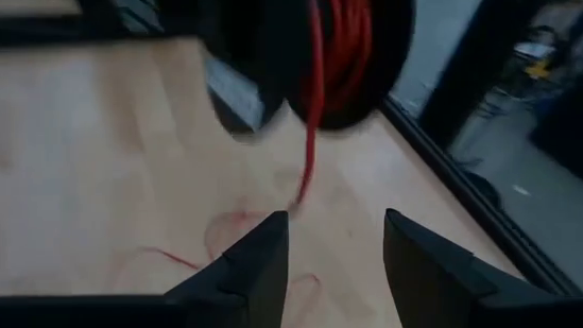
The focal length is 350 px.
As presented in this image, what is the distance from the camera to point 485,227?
0.408 m

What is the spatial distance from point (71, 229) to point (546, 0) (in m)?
0.968

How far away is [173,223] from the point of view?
355 mm

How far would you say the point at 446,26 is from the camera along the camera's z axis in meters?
2.835

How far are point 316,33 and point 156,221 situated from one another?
312mm

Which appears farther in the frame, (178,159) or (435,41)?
(435,41)

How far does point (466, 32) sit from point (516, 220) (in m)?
1.000

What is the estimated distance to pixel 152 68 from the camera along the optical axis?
1.724 ft

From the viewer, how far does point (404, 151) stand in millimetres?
485

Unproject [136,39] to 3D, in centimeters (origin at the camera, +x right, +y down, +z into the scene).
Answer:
(-25.3, -20.3, 57.2)

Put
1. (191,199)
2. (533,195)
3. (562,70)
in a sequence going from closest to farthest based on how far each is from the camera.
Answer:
(191,199) → (533,195) → (562,70)

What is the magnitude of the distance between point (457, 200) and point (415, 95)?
1.784 metres

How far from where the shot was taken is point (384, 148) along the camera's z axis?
0.483 metres

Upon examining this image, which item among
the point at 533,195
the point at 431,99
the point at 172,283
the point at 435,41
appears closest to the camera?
the point at 172,283

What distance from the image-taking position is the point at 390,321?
0.319 m

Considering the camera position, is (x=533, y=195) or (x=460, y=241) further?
(x=533, y=195)

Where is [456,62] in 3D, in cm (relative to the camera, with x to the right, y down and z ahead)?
(45.0, -27.8, 92.6)

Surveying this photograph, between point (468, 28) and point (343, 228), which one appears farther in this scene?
point (468, 28)

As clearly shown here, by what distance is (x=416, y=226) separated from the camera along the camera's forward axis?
0.086 m

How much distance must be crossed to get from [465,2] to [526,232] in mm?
2710

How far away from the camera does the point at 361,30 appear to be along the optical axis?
9.9 cm

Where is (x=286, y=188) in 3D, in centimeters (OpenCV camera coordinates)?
(-0.6, 2.9, 40.8)

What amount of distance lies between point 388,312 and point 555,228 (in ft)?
5.225
